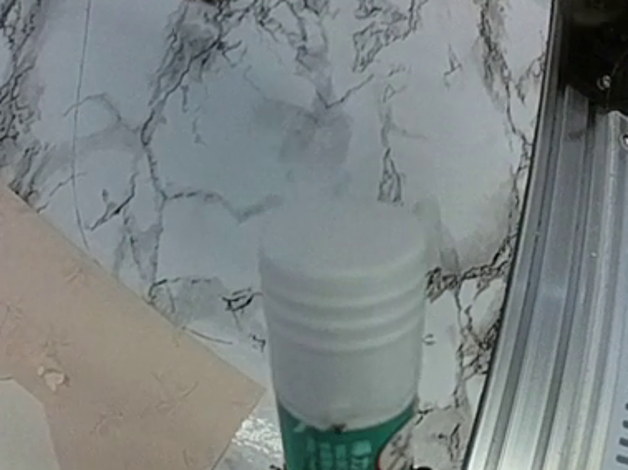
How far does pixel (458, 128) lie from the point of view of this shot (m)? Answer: 0.313 m or so.
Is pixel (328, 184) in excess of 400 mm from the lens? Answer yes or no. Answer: No
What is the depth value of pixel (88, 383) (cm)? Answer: Maybe 21.7 cm.
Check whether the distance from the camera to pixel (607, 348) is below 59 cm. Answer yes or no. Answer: Yes
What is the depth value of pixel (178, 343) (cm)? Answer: About 23.2 cm.
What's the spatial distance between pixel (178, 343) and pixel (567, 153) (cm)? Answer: About 26.4 cm apart.
